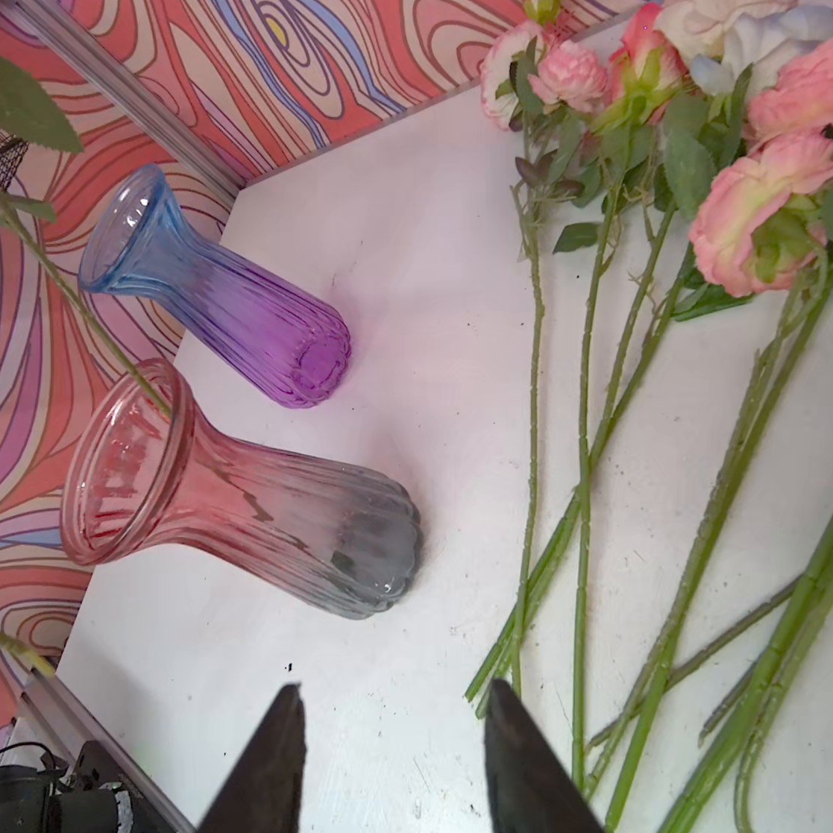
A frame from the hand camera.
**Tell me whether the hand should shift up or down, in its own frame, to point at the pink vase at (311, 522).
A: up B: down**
B

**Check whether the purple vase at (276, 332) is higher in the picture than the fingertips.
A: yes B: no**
A

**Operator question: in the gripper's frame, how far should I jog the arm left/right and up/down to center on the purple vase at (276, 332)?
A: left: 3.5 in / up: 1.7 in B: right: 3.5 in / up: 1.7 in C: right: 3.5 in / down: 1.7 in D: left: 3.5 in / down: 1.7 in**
D

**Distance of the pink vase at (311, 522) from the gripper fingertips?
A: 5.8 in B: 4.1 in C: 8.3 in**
C

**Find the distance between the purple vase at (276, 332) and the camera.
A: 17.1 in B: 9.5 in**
A

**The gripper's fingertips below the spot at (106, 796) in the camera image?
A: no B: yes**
A

